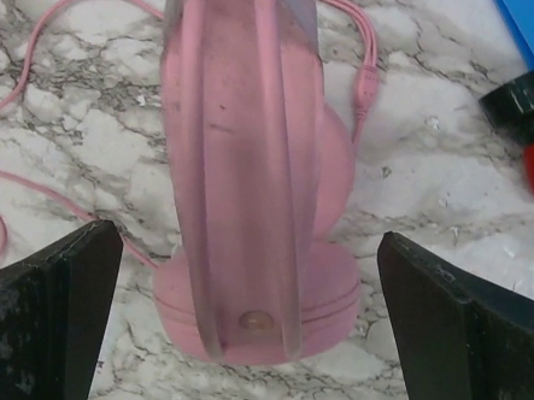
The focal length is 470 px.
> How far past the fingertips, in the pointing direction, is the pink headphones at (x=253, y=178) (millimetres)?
7 mm.
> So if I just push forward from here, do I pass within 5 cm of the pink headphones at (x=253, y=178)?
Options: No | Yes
Yes
